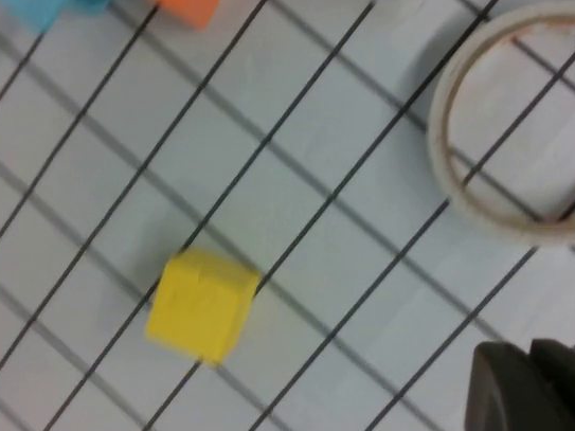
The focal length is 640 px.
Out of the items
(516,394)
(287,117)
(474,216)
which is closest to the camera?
(516,394)

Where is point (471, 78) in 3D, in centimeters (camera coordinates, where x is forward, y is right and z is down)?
(27.8, 7.8, -5.8)

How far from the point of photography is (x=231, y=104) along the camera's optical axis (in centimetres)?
30.0

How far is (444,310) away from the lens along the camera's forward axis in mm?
285

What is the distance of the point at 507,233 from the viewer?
26.6 centimetres

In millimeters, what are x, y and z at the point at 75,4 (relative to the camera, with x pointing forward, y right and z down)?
(296, -97, -96)

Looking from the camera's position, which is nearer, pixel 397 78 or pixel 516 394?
pixel 516 394

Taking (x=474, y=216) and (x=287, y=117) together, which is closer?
(x=474, y=216)

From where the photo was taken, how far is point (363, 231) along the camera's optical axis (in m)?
0.291

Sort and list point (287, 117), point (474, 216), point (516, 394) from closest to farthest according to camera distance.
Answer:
point (516, 394) < point (474, 216) < point (287, 117)

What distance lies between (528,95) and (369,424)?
6.30 inches

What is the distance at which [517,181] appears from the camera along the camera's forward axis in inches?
10.90

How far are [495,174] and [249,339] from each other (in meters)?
0.134

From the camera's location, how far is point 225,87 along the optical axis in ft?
0.986

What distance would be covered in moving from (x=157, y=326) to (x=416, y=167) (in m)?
0.133

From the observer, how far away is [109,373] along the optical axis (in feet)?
1.047

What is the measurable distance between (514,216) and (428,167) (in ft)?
0.136

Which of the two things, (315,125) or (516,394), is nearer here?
(516,394)

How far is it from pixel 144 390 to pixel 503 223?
7.30 inches

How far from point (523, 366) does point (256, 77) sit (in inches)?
8.69

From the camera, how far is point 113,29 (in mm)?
312

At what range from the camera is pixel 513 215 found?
0.278 m

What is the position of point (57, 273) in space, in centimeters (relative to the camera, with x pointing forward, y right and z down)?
(32.3, -11.5, 2.9)
